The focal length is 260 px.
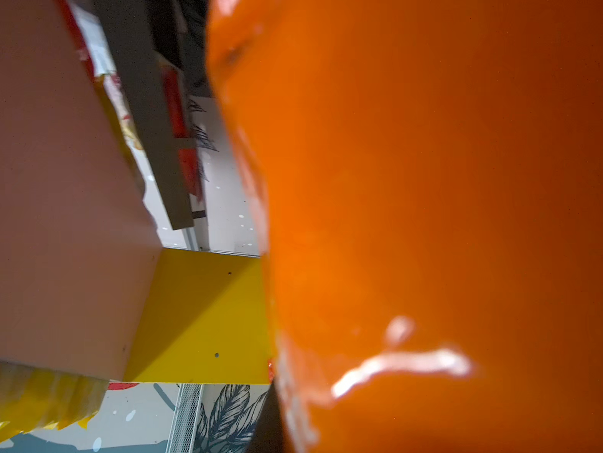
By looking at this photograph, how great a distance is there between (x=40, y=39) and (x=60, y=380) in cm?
27.8

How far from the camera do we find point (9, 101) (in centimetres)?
16.7

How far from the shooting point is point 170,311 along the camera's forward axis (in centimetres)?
42.6

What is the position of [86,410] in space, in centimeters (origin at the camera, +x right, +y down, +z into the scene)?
(-25.2, 20.2, 30.9)

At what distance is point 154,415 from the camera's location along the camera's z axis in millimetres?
673

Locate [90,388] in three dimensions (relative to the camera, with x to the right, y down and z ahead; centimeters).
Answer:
(-25.0, 17.9, 31.2)

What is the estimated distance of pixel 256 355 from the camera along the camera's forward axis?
0.42 metres

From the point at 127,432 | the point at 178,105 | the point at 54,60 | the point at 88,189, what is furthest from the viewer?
the point at 127,432

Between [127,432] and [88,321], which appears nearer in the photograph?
[88,321]

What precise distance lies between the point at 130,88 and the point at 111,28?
0.05 metres

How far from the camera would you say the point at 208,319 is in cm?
43.4

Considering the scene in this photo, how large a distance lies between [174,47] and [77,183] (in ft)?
0.49

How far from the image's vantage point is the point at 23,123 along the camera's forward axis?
180mm

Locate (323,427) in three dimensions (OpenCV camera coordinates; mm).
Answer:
(6, 48, 67)

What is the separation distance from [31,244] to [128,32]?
0.17 m

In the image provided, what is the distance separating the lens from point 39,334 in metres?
0.22

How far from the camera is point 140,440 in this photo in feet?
2.12

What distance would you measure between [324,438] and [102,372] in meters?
0.38

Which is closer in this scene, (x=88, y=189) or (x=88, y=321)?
(x=88, y=189)

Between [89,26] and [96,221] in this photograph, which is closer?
[89,26]

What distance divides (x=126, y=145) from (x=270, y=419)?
1.151ft

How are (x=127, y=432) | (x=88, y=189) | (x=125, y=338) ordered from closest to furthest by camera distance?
(x=88, y=189)
(x=125, y=338)
(x=127, y=432)

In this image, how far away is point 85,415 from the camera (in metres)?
0.31
